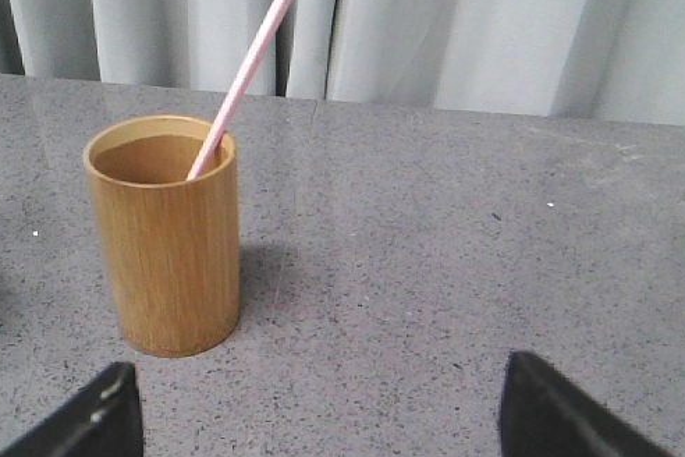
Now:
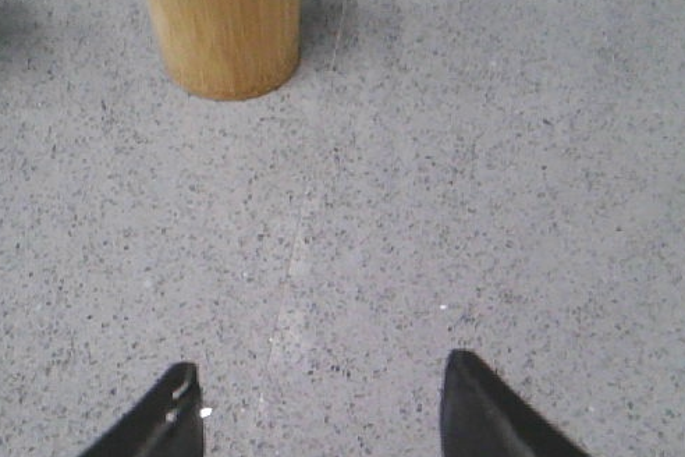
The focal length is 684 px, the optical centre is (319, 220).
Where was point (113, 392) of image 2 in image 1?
out of view
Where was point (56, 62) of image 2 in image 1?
[25, 325]
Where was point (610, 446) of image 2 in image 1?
out of view
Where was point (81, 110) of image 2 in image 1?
[45, 371]
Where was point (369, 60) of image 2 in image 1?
[304, 313]
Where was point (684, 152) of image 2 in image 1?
hidden
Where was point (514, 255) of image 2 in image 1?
out of view
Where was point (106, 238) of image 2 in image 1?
out of view
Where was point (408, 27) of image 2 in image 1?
[336, 283]
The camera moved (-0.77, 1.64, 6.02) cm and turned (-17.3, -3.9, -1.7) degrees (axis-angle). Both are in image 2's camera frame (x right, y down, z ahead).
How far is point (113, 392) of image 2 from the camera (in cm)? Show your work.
In image 1: out of view, so can't triangulate
Estimated depth ~ 28.0 cm
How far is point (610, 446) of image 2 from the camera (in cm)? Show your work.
In image 1: out of view, so can't triangulate
Estimated depth ~ 27.1 cm
